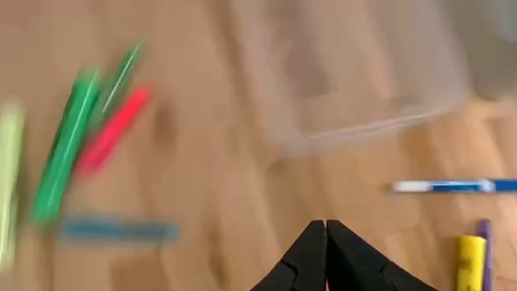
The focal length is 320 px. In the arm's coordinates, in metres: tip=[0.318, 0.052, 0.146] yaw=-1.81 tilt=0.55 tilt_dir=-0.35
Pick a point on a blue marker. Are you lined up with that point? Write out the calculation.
Blue marker: at (464, 185)
Spot straight below the gripper: (297, 235)
Error right in the image ≈ 0.148 m
Error up in the image ≈ 0.043 m
Image right, in the arm's axes = (cos(yaw), sin(yaw)) = (cos(-1.81), sin(-1.81)) = (-0.237, -0.972)
Image up, in the arm's axes = (-sin(yaw), cos(yaw)) = (0.972, -0.237)
Move = error right · image right + error up · image up = 0.148 · (-0.237, -0.972) + 0.043 · (0.972, -0.237) = (0.007, -0.154) m
New position = tip + move = (0.318, 0.052) + (0.007, -0.154) = (0.325, -0.102) m
Length of the move = √(0.007² + (-0.154)²) = 0.154 m
Lined up (within 0.02 m)? 0.154 ≥ 0.02, so no
